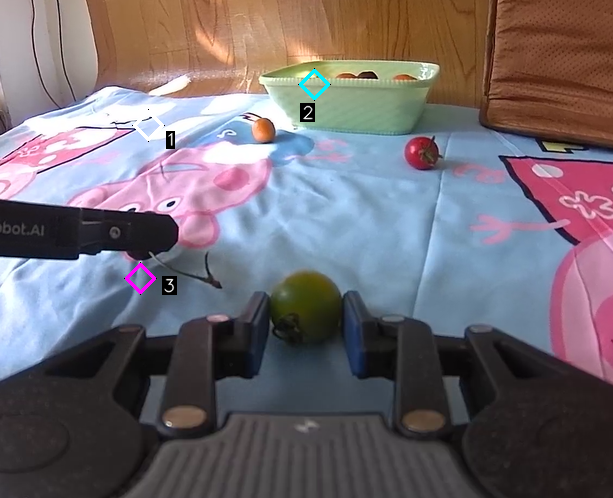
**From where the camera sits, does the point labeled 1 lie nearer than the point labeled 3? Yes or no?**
No.

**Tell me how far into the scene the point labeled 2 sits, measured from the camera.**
34.2 cm.

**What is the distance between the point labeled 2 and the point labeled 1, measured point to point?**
23.4 cm.

